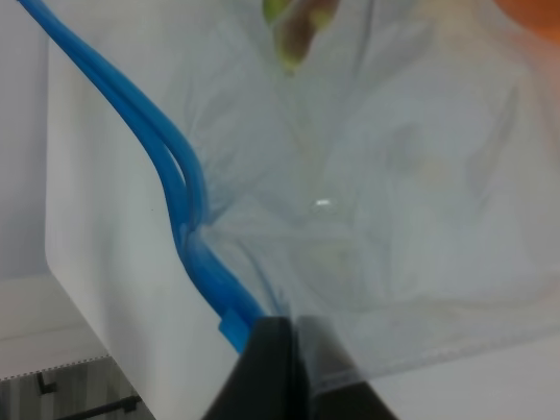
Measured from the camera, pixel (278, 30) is 374 millimeters away.
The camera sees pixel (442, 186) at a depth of 281 millimeters.
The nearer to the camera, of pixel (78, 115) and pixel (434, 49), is pixel (434, 49).
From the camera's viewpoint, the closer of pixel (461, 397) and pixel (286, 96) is pixel (461, 397).
